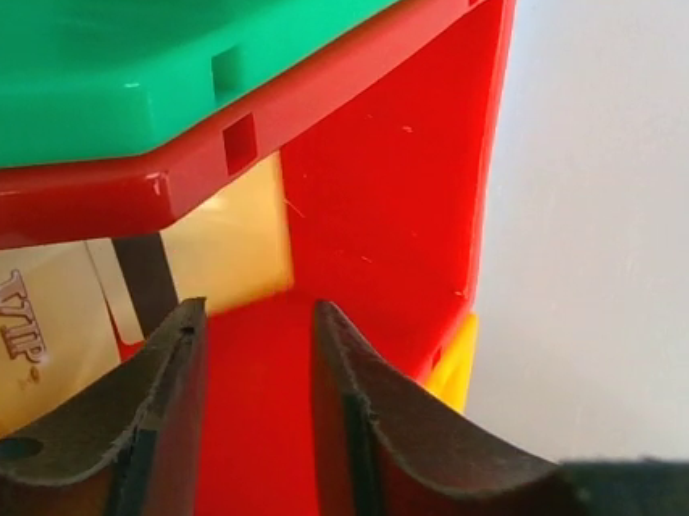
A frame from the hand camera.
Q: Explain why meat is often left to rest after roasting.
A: Resting lets the juices redistribute so the meat stays moist when it is cut.
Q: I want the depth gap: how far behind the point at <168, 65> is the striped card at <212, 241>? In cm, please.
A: 14.2 cm
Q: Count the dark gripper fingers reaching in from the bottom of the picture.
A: There are two dark gripper fingers.
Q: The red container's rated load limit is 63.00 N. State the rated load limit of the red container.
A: The red container's rated load limit is 63.00 N.
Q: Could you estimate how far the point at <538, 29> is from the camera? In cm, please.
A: 47.3 cm
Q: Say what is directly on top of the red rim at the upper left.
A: A green plastic object
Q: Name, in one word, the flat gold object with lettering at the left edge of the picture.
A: Card
